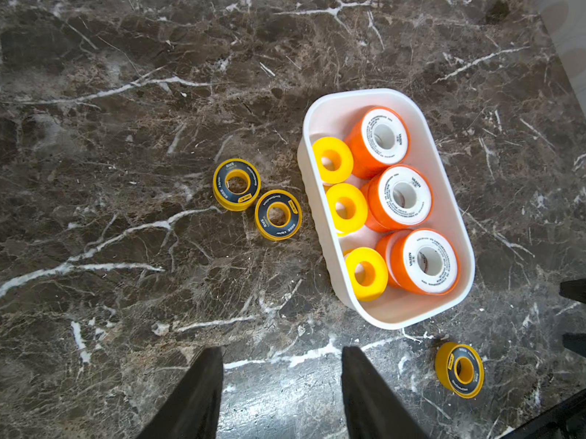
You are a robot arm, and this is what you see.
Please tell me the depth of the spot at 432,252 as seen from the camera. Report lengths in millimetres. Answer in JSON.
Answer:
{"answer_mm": 298}
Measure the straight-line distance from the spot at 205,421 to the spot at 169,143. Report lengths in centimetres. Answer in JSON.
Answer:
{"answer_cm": 28.0}
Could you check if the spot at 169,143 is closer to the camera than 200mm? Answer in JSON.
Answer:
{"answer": false}
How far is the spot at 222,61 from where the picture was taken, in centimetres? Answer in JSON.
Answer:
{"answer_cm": 32.5}
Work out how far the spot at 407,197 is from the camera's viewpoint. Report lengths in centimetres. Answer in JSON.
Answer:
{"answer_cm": 31.0}
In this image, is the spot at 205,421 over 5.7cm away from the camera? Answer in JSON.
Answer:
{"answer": true}
